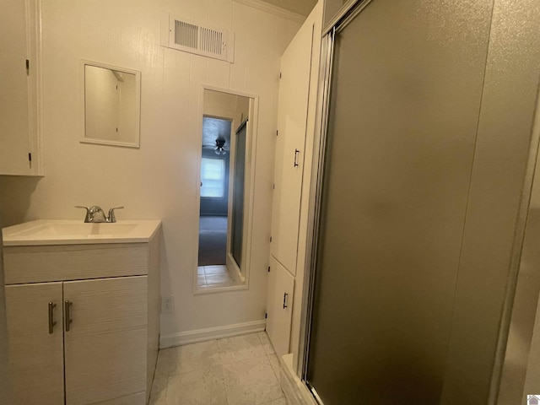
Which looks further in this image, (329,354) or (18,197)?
(18,197)

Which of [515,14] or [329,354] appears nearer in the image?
[515,14]

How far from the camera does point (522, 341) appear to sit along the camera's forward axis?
17.2 inches

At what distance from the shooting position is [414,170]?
66cm

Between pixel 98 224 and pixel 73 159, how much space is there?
17.9 inches

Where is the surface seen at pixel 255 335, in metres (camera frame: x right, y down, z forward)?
(-0.13, 1.15, 1.83)

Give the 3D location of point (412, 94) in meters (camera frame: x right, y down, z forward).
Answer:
(0.45, -0.34, 0.67)

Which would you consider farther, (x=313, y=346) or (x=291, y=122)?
(x=291, y=122)

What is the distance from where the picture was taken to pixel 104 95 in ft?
4.67

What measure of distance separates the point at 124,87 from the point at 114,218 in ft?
2.94

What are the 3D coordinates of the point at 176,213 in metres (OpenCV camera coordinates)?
(-0.71, 0.09, 1.61)

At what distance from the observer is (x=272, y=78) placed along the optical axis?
173 centimetres

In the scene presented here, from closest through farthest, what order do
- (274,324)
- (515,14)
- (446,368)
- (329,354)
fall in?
1. (515,14)
2. (446,368)
3. (329,354)
4. (274,324)

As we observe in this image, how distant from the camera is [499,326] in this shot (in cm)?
47

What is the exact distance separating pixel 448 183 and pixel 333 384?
992 mm

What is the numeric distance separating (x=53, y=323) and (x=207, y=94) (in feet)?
5.32

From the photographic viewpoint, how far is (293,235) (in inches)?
54.2

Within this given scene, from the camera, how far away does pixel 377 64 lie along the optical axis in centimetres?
81

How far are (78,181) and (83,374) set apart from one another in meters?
1.11

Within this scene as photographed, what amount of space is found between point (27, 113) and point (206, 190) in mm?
1091

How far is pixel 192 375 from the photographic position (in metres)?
1.41

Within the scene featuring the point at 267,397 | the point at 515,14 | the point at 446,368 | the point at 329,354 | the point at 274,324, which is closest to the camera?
the point at 515,14

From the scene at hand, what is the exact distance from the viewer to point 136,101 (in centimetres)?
147
